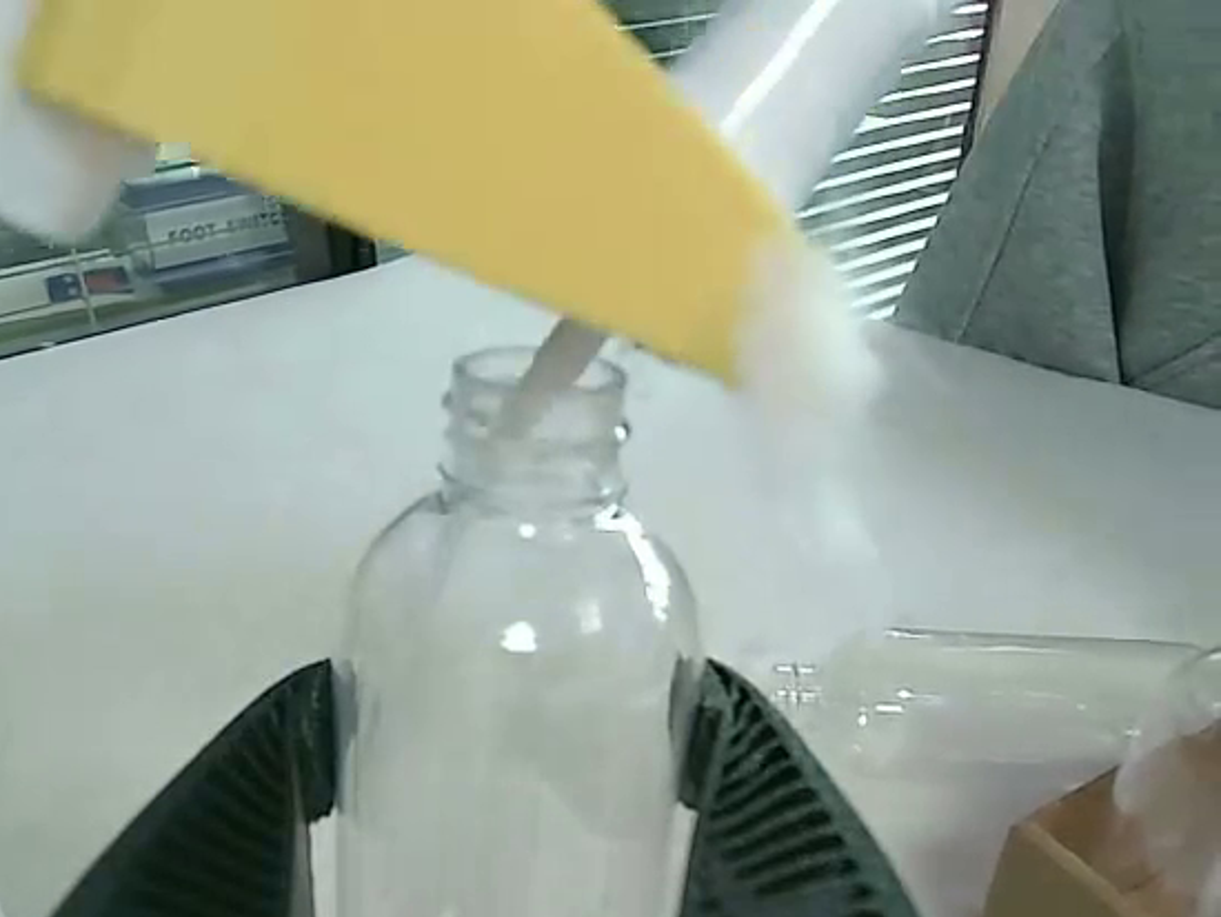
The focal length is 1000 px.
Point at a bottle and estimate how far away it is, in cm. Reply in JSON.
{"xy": [518, 667], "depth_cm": 11.3}
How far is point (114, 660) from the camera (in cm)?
35.1
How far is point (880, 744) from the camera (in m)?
0.31
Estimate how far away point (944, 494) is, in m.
0.41
